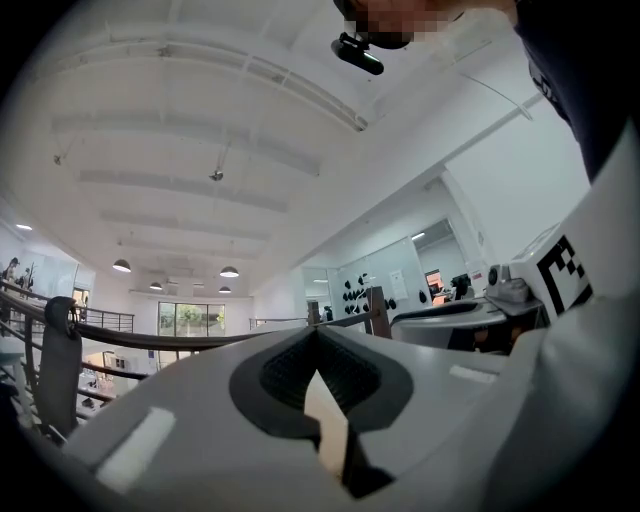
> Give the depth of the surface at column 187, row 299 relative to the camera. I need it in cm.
~511.6 cm
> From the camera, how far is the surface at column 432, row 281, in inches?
~238.9 in
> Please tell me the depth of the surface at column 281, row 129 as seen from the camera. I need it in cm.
~206.5 cm
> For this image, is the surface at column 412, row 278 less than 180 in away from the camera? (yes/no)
yes
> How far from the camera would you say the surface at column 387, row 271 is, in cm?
~374.6 cm
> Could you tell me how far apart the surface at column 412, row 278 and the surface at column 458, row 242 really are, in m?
~1.294 m
